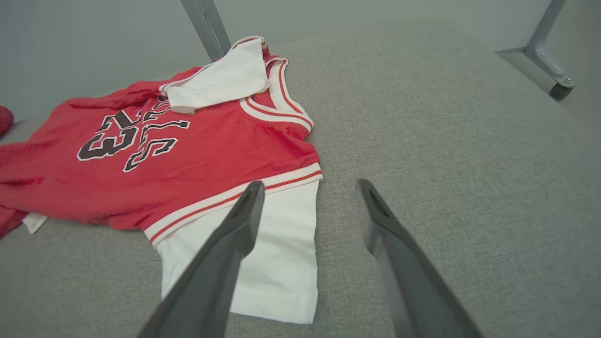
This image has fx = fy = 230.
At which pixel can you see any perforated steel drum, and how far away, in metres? I can't spot any perforated steel drum.
